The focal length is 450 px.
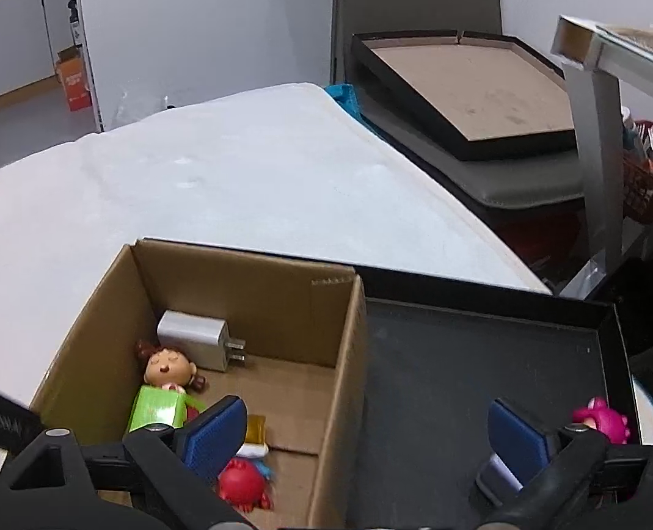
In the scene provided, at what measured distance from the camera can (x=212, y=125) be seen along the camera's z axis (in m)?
0.62

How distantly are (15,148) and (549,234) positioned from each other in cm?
205.0

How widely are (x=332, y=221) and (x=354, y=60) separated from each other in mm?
439

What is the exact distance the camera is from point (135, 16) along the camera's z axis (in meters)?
1.24

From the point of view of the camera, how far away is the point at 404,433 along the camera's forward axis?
11.05 inches

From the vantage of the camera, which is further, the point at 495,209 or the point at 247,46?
the point at 247,46

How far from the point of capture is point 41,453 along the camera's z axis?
2.87 inches

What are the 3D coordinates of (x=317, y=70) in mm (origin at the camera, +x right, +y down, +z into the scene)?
(-46, -750, 1650)

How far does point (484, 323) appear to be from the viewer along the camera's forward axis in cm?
34.3

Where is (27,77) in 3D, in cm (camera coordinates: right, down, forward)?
(-172.6, -108.6, 203.1)

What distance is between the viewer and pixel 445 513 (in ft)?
0.78

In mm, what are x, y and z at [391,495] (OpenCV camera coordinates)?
(38, 140, 250)

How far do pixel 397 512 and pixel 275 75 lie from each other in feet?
5.28

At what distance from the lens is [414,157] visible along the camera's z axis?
0.61 metres

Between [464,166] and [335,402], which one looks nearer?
[335,402]

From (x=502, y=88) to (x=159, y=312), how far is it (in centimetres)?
68.8

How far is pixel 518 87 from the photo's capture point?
738mm

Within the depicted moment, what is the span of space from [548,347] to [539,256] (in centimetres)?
42.2

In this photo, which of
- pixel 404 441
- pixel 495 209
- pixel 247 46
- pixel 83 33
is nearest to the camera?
pixel 404 441

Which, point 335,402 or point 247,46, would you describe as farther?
point 247,46

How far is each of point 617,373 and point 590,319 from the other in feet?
0.18

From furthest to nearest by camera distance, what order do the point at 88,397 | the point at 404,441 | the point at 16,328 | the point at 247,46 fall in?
1. the point at 247,46
2. the point at 16,328
3. the point at 404,441
4. the point at 88,397

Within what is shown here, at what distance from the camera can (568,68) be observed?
330mm
